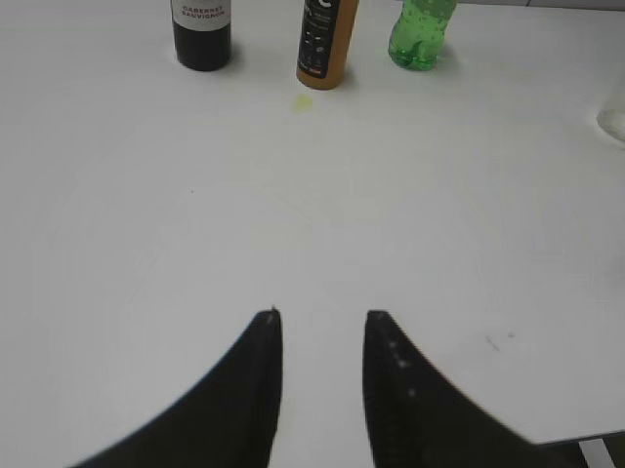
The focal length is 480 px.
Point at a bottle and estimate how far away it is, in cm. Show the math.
Position in the image: (200, 21)
Endpoints: (174, 35), (229, 35)
Size in pixels = 229 - 174 = 55 px
Real size ≈ 5.7 cm
Depth = focal length × real size / size in pixels = 480 × 5.7 / 55 = 49.7 cm
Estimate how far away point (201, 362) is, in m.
0.330
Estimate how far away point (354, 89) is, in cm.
53.6
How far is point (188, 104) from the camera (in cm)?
49.3
